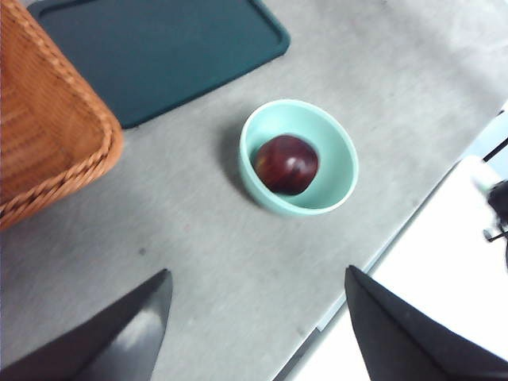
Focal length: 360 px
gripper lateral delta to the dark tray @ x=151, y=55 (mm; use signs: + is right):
-117
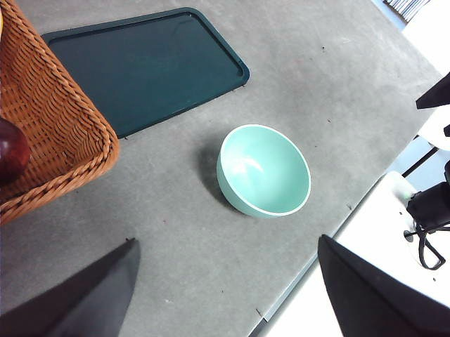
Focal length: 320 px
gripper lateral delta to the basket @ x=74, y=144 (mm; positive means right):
-157
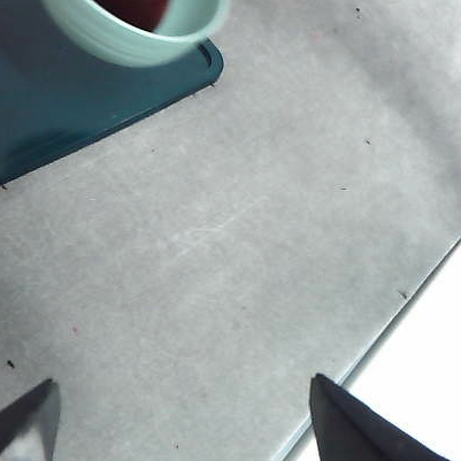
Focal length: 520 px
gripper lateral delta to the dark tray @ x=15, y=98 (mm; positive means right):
-126
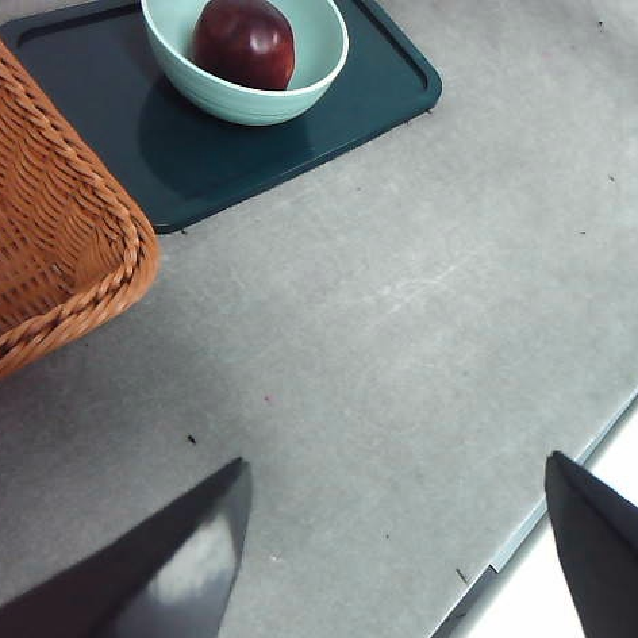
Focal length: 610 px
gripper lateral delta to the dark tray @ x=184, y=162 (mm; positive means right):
-131
